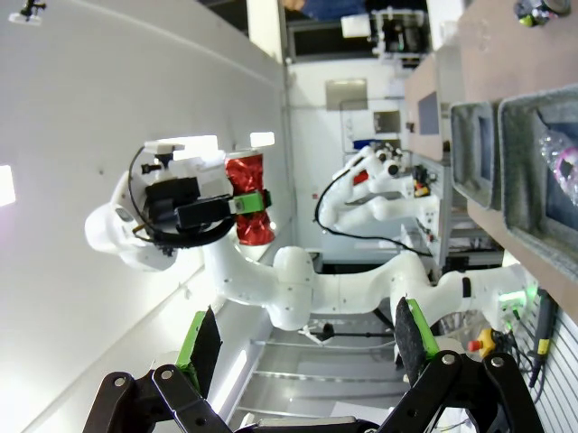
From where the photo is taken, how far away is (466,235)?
200.8cm

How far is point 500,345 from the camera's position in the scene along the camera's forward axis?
2.752 ft

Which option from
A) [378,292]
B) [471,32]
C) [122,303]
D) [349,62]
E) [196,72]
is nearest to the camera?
[471,32]

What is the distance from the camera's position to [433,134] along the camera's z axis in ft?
5.719

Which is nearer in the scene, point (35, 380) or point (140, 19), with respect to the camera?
point (35, 380)

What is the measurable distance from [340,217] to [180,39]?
83.06 inches

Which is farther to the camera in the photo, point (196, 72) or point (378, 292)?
point (196, 72)

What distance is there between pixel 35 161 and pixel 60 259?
51.4 cm

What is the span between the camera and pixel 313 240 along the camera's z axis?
259.57 inches

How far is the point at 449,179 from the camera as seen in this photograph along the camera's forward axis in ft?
5.474

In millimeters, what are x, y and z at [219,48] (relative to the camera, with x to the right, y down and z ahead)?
(-774, -1995, 3316)

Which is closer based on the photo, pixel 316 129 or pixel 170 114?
pixel 170 114

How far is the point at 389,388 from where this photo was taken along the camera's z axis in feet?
11.288

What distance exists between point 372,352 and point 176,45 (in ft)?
13.545

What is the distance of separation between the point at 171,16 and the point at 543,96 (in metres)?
2.910

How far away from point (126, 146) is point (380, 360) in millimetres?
3700

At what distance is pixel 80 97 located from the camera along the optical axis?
59.76 inches

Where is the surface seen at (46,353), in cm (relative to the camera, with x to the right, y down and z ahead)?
(-120.4, 64.1, 124.6)

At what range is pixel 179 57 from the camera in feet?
8.352

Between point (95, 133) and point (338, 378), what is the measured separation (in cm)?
351.6

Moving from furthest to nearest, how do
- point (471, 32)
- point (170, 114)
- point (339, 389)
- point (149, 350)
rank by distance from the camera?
point (339, 389) > point (170, 114) > point (149, 350) > point (471, 32)

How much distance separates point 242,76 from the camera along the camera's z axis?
401.0 centimetres

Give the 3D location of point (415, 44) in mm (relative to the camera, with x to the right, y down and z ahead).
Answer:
(2011, -2831, 4384)
